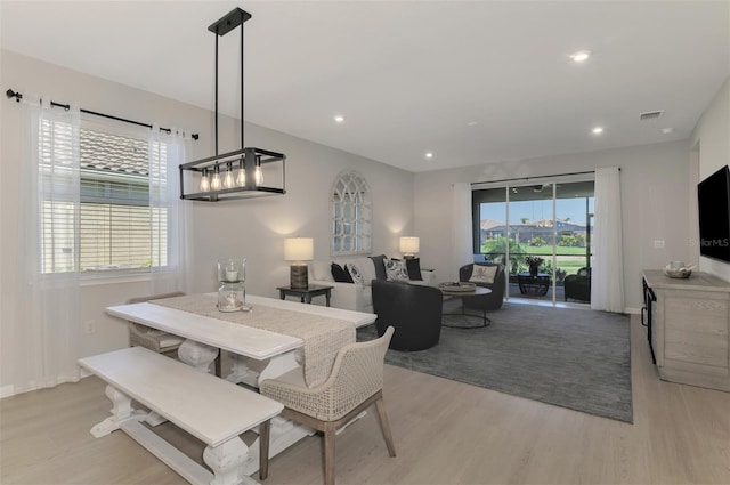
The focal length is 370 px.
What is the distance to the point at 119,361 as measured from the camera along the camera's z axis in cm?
244

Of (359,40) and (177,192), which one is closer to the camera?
(359,40)

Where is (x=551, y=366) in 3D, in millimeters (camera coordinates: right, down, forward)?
(1789, 1192, 3512)

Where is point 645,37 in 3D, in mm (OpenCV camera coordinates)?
(1978, -1450, 2586)

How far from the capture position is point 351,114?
167 inches

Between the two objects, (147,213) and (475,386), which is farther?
(147,213)

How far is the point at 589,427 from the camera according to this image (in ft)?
7.97

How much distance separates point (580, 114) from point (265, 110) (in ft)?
11.8

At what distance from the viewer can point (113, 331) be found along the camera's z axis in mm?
3416

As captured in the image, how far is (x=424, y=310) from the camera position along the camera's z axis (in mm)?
3842

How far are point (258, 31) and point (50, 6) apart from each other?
124 centimetres

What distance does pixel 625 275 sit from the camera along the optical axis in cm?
579

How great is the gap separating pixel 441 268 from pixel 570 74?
4.89 meters

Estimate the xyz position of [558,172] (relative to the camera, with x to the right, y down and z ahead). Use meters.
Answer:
(3.35, -1.21, 6.34)

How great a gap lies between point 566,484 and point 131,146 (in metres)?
4.28

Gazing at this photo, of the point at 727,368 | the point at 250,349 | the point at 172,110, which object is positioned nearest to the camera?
the point at 250,349

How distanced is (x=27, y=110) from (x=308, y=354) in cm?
305

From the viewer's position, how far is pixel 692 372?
3064 mm

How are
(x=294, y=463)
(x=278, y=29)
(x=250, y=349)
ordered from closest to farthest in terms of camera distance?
1. (x=250, y=349)
2. (x=294, y=463)
3. (x=278, y=29)

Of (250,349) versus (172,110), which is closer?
(250,349)

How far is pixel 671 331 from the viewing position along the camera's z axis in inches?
123

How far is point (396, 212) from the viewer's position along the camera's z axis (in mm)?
7375

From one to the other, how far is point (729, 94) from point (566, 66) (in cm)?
152
